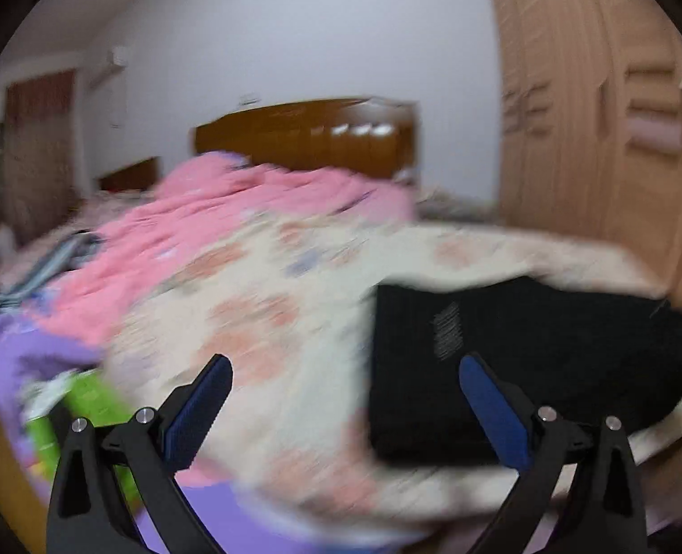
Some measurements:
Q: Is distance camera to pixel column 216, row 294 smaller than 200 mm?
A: no
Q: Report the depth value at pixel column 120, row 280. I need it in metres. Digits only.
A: 0.504
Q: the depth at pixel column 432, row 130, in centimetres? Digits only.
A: 162.8
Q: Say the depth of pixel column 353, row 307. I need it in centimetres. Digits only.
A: 36.4
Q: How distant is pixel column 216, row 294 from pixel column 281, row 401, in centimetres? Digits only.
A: 22.0
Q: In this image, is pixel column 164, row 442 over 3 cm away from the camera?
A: yes
